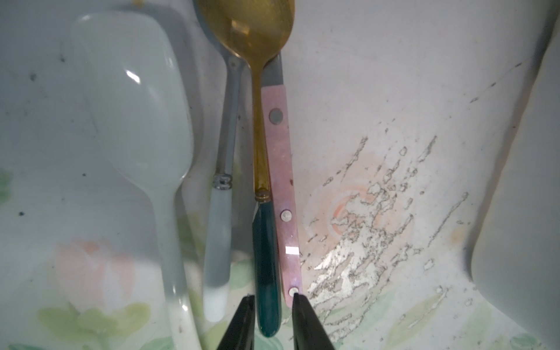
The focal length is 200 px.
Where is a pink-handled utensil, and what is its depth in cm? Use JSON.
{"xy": [281, 181], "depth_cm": 9.7}
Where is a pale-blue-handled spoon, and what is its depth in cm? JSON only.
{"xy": [218, 242], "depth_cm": 9.8}
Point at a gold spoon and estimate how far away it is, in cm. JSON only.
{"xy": [266, 273], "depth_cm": 10.5}
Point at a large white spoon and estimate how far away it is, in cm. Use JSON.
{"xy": [136, 121], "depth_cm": 8.0}
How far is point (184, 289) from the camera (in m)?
0.102
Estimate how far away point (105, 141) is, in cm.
8.1
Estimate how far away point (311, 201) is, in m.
0.113
